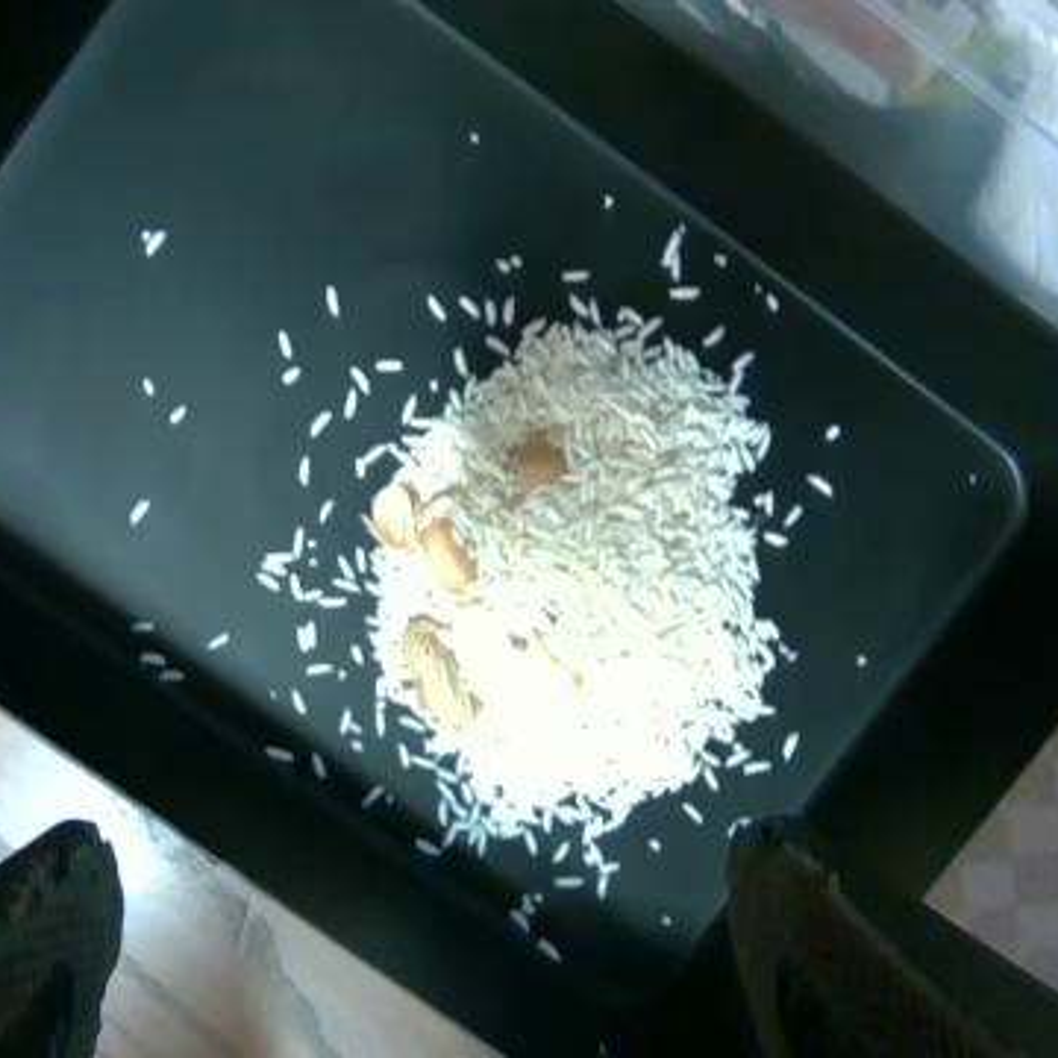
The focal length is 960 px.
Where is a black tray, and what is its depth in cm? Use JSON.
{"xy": [254, 127], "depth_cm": 22.1}
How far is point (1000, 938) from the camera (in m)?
0.237
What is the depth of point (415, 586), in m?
0.225
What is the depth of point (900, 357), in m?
0.222
